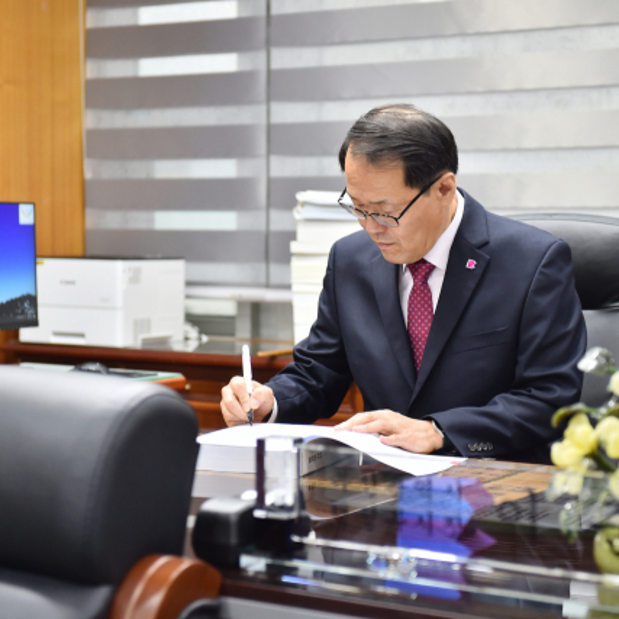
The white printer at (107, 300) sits 3.63 m from the camera.
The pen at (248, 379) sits 2.29 m from the camera.
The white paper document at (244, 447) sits 1.86 m from the camera.
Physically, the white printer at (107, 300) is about 0.38 m in length.
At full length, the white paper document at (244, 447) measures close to 0.37 m.
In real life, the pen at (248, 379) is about 0.13 m long.
